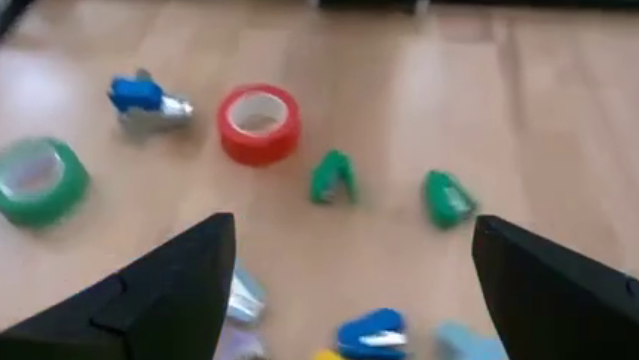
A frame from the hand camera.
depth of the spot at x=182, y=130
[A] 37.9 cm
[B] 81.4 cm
A
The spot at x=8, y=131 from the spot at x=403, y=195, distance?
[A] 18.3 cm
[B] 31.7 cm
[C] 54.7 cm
B
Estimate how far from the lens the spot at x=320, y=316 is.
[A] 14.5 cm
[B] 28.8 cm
B
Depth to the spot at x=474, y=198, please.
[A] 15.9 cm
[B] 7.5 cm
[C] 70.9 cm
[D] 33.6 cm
D
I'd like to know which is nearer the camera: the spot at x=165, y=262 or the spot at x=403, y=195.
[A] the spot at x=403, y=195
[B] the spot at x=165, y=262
B
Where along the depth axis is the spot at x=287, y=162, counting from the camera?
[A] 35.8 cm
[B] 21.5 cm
A
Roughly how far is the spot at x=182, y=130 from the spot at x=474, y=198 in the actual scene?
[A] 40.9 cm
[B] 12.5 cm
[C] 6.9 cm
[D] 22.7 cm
D
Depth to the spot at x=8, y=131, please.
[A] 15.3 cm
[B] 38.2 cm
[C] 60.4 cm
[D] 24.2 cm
B
